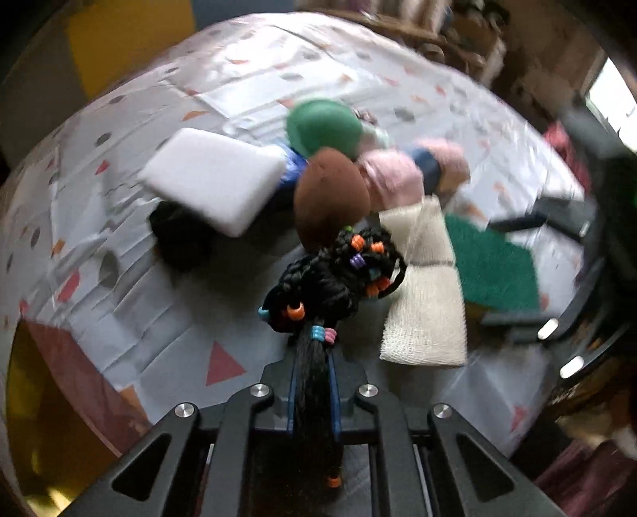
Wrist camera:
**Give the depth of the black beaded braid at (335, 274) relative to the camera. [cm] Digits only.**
11.7

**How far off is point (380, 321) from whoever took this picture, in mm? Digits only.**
149

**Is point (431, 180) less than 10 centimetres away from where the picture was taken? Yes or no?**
No

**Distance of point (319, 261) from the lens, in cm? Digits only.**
11.6

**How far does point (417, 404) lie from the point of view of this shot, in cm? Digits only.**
13.1

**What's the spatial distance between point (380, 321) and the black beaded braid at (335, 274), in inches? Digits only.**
2.1

